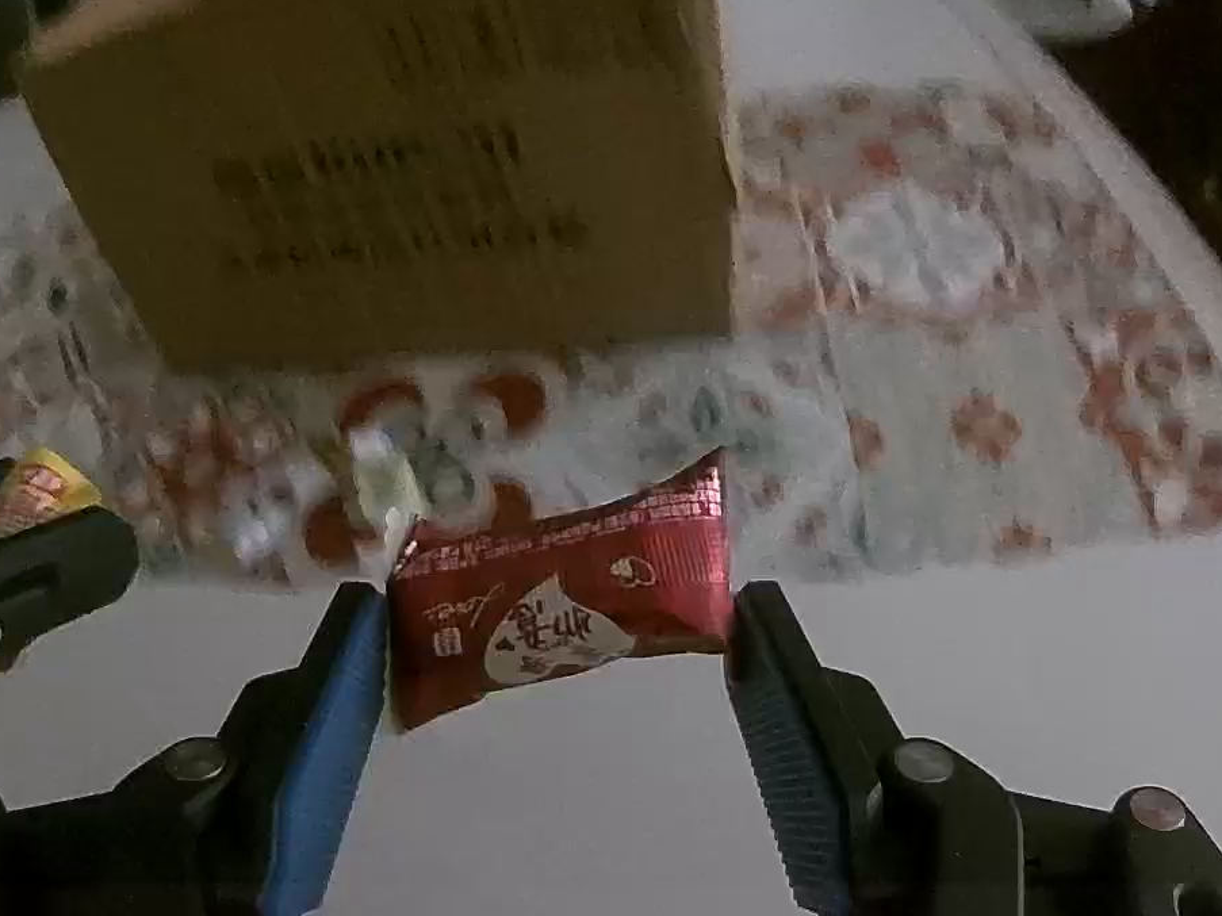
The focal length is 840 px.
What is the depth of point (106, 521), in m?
0.135
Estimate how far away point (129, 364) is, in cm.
34.0
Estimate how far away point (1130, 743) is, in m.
0.160
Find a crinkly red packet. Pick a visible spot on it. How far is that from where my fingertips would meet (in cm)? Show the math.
Where the fingertips would meet: pixel (565, 605), depth ≈ 12.9 cm
Crinkly red packet: pixel (567, 609), depth ≈ 10.8 cm
Forward = object depth − fingertip depth = 10.8 − 12.9 = -2.1 cm
Right of the fingertips ≈ 0.0 cm
Down from the fingertips ≈ -0.6 cm
Total distance = √(forward² + right² + down²) = √((-2.1)² + 0.0² + (-0.6)²) = 2.2 cm
